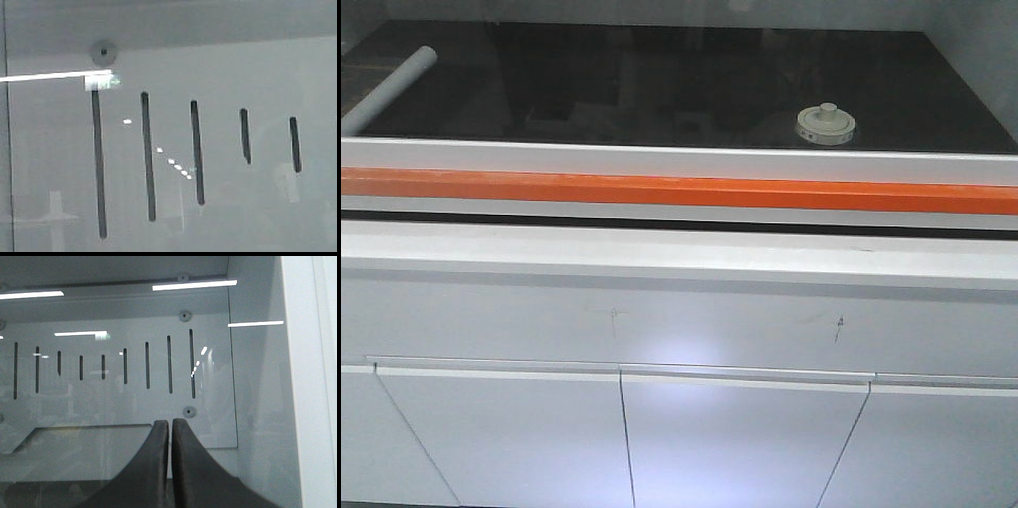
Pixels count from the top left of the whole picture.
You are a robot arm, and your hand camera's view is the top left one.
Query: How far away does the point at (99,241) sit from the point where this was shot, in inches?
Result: 39.0 in
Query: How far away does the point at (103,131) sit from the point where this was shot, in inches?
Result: 40.3 in
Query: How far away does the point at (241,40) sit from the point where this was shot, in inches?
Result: 40.2 in
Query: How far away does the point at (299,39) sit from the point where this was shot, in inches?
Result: 39.6 in
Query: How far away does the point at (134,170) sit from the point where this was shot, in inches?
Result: 39.4 in
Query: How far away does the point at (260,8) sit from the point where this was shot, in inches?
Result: 40.5 in
